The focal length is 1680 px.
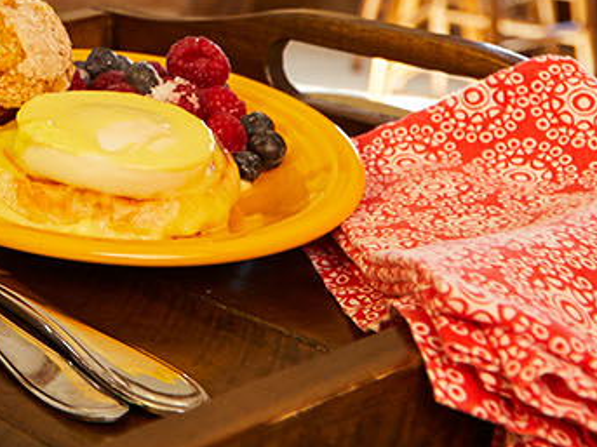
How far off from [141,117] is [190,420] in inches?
15.3

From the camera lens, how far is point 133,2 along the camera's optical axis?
5.04 m

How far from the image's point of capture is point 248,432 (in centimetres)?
60

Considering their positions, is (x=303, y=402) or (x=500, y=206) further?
(x=500, y=206)

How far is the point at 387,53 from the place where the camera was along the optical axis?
1.25 metres

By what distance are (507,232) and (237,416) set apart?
365 mm

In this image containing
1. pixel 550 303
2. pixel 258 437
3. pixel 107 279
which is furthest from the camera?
pixel 107 279

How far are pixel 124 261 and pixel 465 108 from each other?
12.8 inches

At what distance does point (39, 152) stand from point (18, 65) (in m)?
0.12

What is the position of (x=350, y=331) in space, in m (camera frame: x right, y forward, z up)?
(0.02, 0.89, -0.05)

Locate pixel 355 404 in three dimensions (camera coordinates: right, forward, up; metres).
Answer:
(0.02, 0.66, -0.07)

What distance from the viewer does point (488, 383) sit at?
713 mm

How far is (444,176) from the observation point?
1.09 metres

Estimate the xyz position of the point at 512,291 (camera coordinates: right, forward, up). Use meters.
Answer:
(0.08, 0.76, -0.03)

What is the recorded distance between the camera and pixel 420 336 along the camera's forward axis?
0.70m

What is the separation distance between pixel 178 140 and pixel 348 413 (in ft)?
1.05

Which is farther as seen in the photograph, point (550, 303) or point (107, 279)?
point (107, 279)

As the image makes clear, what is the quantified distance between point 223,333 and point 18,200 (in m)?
0.15

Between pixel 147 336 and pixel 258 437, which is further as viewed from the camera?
pixel 147 336

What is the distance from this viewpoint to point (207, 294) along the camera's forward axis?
3.00ft

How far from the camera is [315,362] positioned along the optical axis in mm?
669

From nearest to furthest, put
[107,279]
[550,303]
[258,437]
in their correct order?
[258,437], [550,303], [107,279]

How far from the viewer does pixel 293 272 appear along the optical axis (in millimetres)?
964
